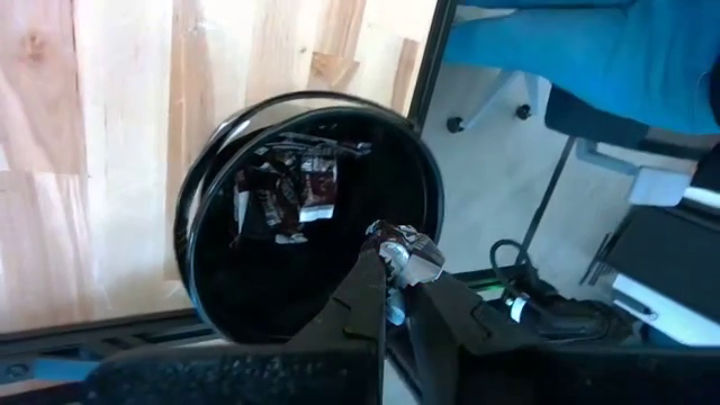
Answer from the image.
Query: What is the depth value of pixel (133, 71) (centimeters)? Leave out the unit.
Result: 21.3
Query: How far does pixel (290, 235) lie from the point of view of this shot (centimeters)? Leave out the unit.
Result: 25.5
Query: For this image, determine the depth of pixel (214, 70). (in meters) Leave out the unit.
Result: 0.233
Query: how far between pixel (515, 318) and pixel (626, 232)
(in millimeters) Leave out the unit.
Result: 2619
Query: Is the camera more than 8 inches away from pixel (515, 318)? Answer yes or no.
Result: yes
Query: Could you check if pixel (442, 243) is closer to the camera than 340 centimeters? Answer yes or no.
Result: yes
